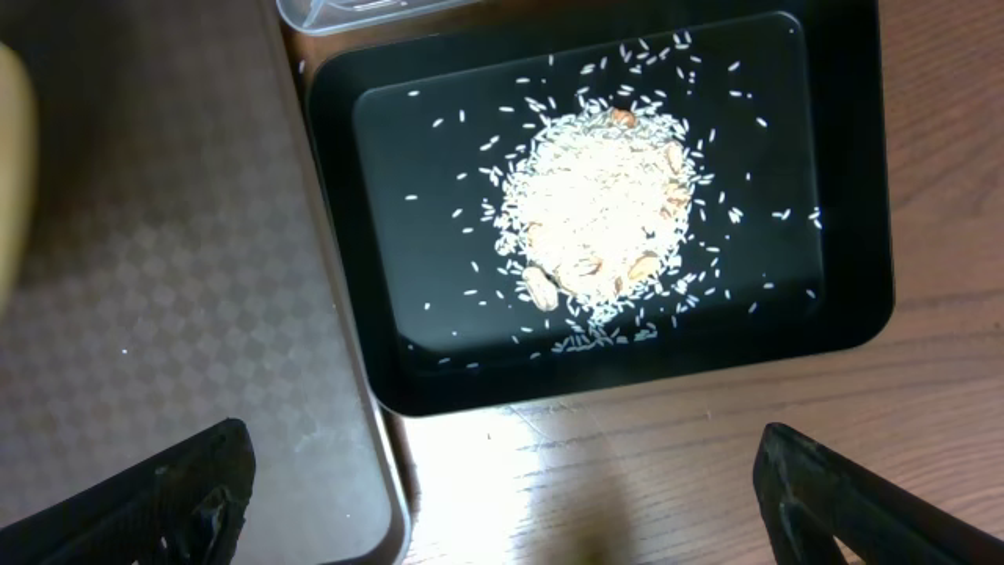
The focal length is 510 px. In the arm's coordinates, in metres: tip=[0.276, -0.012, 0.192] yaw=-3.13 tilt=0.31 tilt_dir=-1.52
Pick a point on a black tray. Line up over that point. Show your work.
Black tray: at (803, 44)
Spot straight below the gripper: (504, 298)
Error right in the picture ≈ 0.160 m
Error up in the picture ≈ 0.139 m
Picture right, in the arm's axes = (cos(yaw), sin(yaw)) = (cos(-3.13), sin(-3.13)) = (-1.000, -0.012)
Picture up, in the arm's axes = (-sin(yaw), cos(yaw)) = (0.012, -1.000)
Move = error right × picture right + error up × picture up = 0.160 × (-1.000, -0.012) + 0.139 × (0.012, -1.000) = (-0.158, -0.141) m
Target = tip + move = (0.276, -0.012) + (-0.158, -0.141) = (0.118, -0.153) m
Distance to move = √((-0.158)² + (-0.141)²) = 0.212 m
Lined up before the move (within 0.02 m)? 0.212 ≥ 0.02, so no
